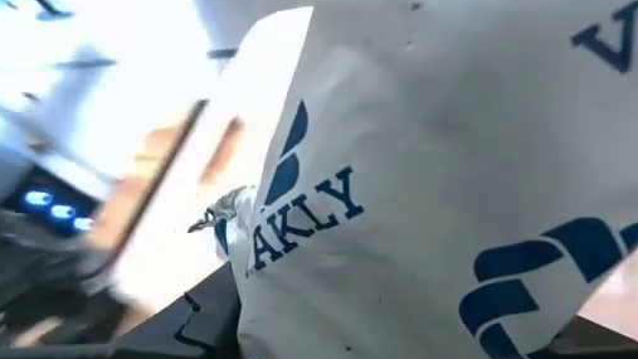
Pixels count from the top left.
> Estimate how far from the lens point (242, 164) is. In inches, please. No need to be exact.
15 inches
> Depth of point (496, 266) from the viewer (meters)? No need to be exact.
0.05 meters
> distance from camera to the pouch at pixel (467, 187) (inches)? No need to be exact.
2 inches
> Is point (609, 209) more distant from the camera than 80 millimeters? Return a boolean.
False
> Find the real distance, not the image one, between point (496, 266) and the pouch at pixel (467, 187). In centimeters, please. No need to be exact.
1 centimeter
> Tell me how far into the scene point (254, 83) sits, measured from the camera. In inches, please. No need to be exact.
15 inches
